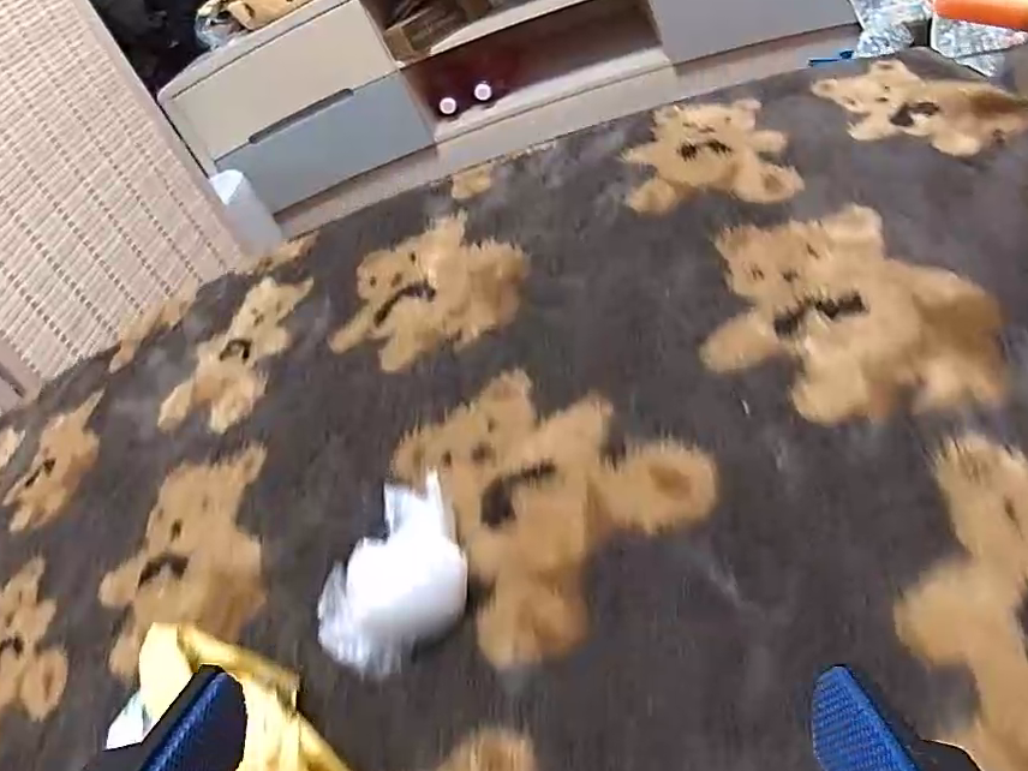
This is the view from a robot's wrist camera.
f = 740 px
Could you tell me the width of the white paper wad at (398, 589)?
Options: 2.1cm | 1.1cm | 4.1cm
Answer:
4.1cm
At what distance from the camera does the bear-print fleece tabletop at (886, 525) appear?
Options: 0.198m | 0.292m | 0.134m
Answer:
0.198m
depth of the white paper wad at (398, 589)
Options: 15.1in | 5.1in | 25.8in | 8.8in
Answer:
8.8in
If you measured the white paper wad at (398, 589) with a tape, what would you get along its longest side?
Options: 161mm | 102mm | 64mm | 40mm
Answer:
64mm
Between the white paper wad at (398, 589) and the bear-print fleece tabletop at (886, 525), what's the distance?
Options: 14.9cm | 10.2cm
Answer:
14.9cm
